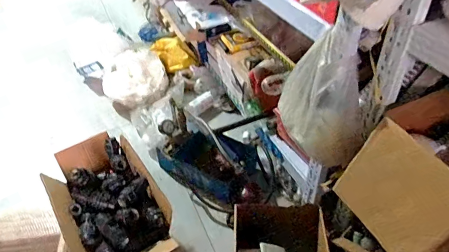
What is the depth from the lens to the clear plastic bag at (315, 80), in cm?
79.1
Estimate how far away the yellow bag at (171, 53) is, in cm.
166.1
